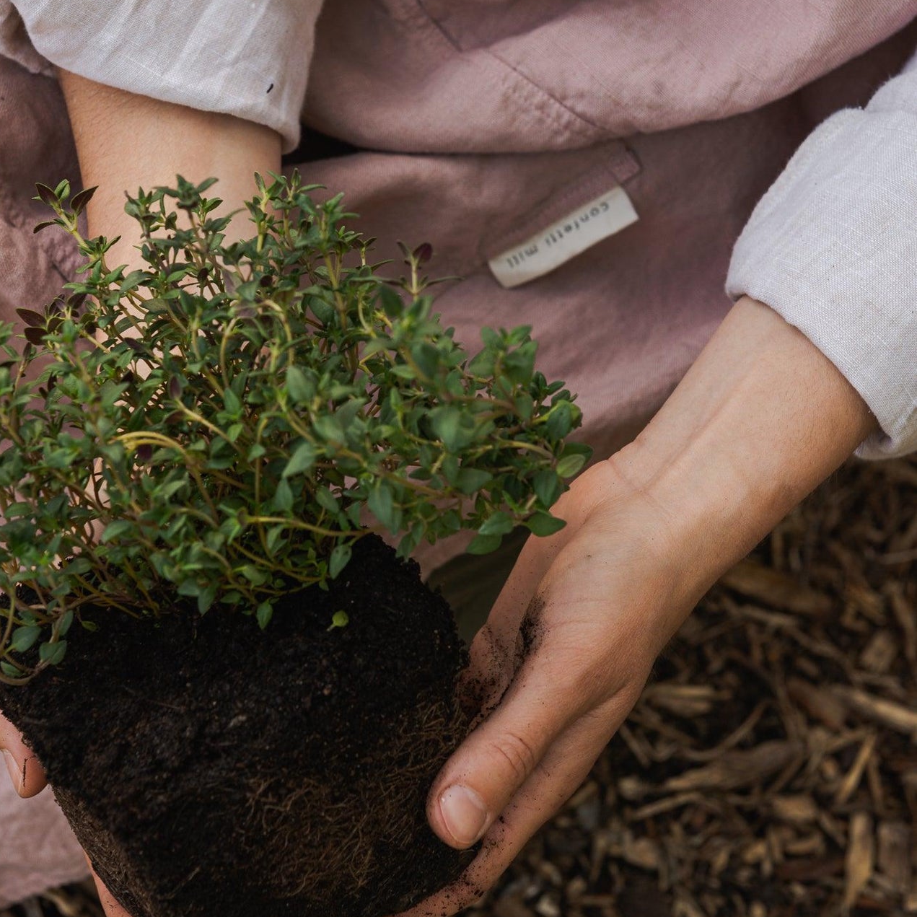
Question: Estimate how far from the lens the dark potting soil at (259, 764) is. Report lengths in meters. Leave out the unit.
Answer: 0.536

